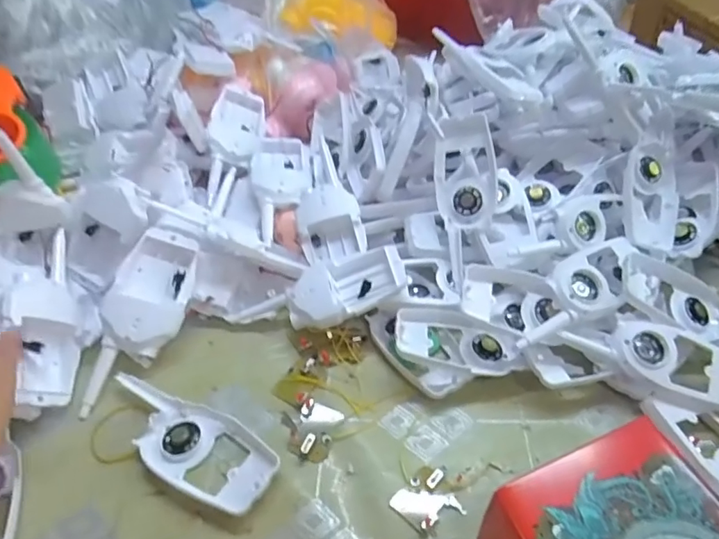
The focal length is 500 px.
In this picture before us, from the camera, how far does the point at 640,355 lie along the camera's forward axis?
15.73 inches

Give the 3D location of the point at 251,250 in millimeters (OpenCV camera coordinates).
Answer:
(-97, -17, 469)

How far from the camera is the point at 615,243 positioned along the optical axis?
1.470 feet

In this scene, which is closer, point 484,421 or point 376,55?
point 484,421

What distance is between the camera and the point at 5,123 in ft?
1.77

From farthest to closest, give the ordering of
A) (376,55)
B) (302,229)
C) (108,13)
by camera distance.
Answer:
(376,55), (108,13), (302,229)

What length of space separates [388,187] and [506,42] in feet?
0.78

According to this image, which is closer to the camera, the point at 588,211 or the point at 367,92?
the point at 588,211

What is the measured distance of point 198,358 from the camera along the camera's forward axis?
0.48m

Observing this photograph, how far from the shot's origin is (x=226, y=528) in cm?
36.7

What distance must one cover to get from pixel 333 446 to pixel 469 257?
21.8 cm

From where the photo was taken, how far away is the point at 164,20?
74.2cm

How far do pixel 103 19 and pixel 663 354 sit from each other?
29.32 inches

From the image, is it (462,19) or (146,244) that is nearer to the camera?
(146,244)

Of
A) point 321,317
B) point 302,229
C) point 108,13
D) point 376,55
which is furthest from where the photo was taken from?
point 376,55

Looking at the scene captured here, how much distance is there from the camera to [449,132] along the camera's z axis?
0.49m

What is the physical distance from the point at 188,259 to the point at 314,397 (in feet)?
0.57

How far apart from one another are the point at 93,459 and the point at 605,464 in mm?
371

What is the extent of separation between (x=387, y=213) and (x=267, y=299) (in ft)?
0.50

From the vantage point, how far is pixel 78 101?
0.61 m

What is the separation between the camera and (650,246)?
17.57 inches

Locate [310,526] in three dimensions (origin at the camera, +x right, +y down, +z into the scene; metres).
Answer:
(-0.034, 0.183, 0.363)

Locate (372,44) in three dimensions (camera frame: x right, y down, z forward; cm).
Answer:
(2.2, -34.4, 77.2)
